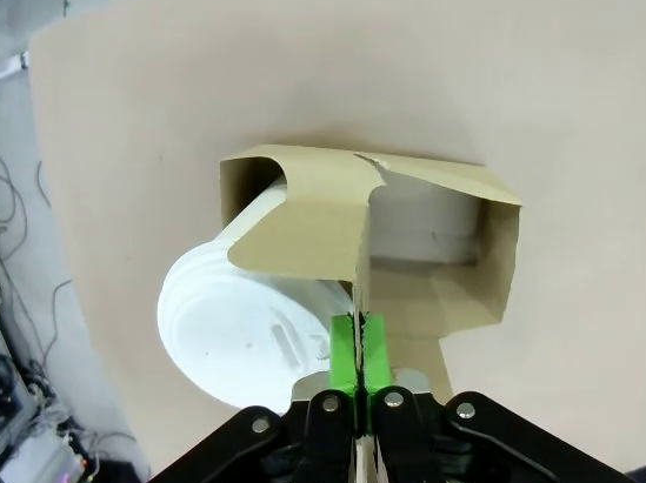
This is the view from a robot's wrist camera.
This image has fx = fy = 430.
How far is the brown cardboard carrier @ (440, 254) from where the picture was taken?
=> 335 millimetres from the camera.
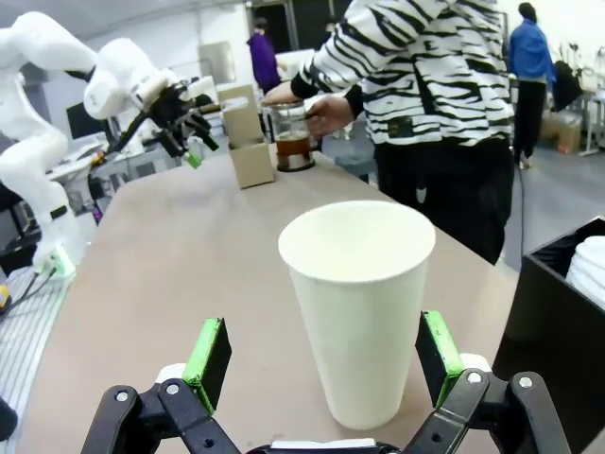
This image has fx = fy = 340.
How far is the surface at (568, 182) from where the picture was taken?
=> 2530 millimetres from the camera.
